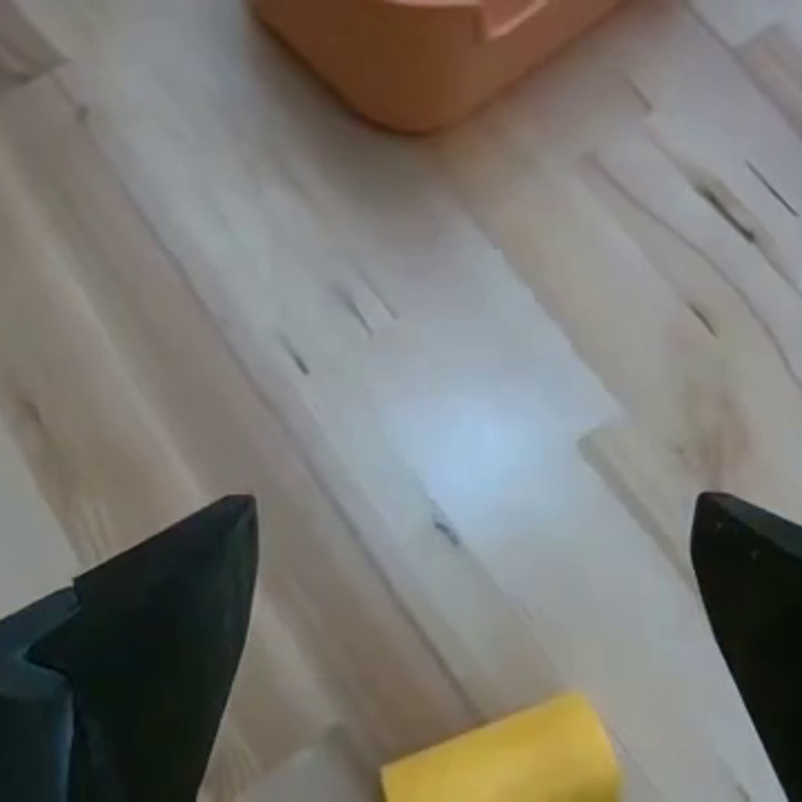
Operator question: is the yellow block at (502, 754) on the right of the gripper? yes
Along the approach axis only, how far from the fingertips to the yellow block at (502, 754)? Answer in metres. 0.05 m
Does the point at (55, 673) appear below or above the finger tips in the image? below
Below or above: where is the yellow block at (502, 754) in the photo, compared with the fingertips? below
